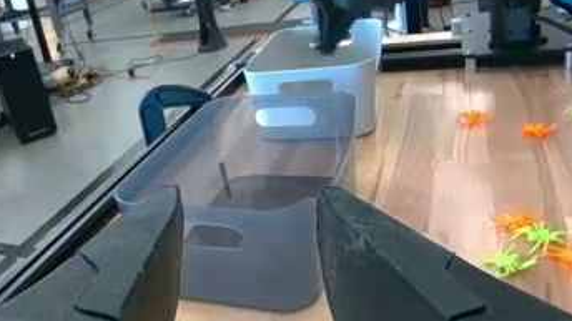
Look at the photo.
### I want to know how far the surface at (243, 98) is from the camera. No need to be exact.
The camera's distance to the surface at (243, 98) comes out to 578 mm.

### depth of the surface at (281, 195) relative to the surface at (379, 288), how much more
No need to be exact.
The surface at (281, 195) is farther from the camera than the surface at (379, 288) by 411 mm.

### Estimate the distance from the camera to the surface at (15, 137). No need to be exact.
The picture puts the surface at (15, 137) at a depth of 3322 mm.

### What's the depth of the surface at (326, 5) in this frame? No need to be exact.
From where the picture was taken, the surface at (326, 5) is about 573 mm away.

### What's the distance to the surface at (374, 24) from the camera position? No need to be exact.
The surface at (374, 24) has a depth from the camera of 697 mm.

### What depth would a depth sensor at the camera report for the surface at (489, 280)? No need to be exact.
Seen from the camera, the surface at (489, 280) lies at a depth of 75 mm.

